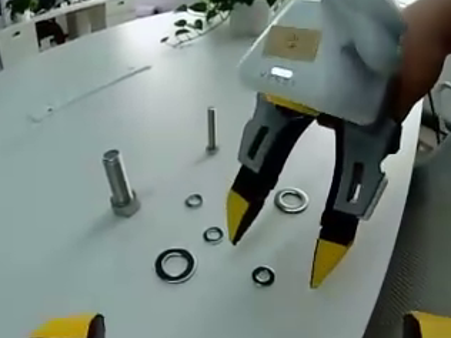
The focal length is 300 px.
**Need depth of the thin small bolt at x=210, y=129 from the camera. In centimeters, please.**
35.2 centimeters

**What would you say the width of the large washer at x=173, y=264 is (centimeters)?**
3.5 centimeters

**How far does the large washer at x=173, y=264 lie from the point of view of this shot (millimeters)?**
242 millimeters

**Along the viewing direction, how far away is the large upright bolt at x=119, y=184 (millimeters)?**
263 millimeters

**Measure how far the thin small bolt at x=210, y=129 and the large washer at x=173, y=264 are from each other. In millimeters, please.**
175 millimeters

